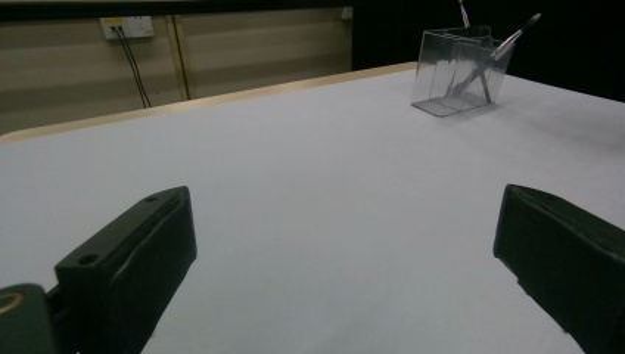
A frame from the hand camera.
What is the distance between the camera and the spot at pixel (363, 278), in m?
0.211 m

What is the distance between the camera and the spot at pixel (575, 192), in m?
0.297 m

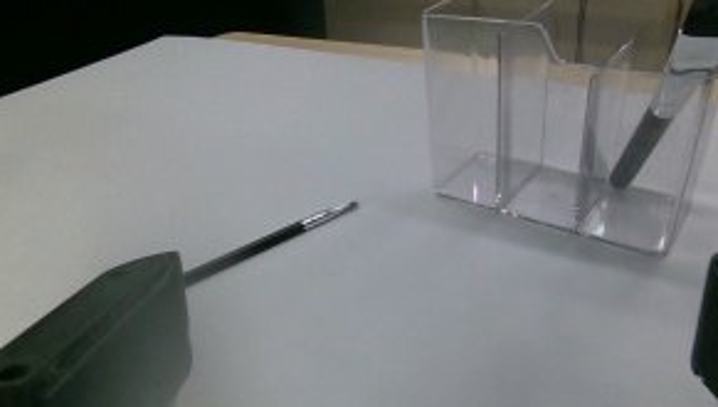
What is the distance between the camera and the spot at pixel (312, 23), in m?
1.449 m

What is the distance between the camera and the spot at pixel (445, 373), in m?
0.200 m

